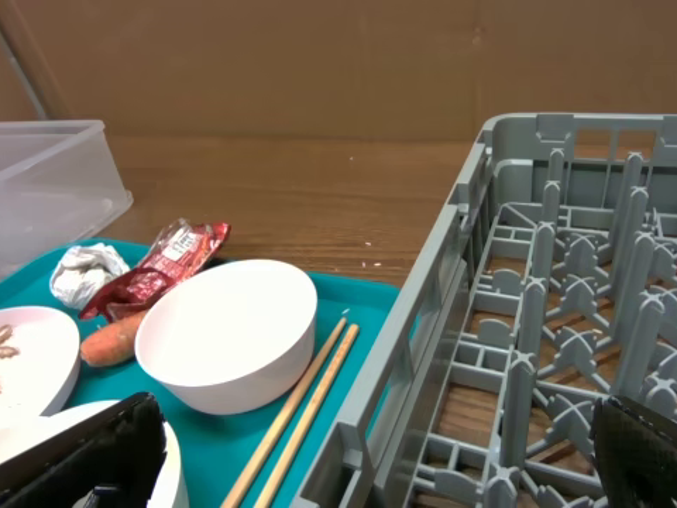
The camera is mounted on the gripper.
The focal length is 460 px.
Tell me the distance from the camera to the chopsticks at (316, 398). Report lengths in cm.
Answer:
30 cm
Tell me the distance from the camera to the spot at (279, 463). Report lengths in cm.
Answer:
26 cm
Tell me the distance from the camera to the spot at (339, 45). Report lengths in cm.
Answer:
61 cm
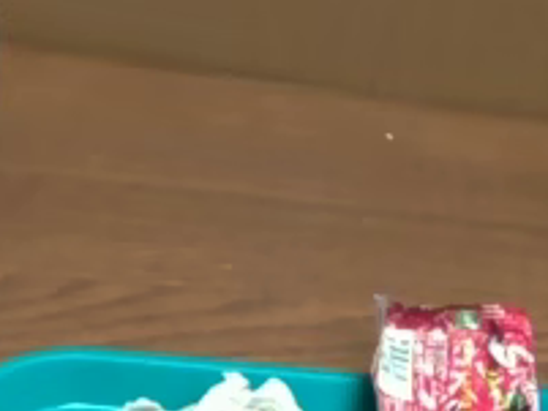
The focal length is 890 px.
Tell me the distance from the camera to the spot at (238, 240). Report lengths in cm.
Answer:
45 cm
Tell me the distance from the camera to the spot at (17, 72). Report lengths in cm.
Answer:
57 cm
Tell me the distance from the camera to the spot at (6, 238). Report lengths in cm.
Answer:
42 cm
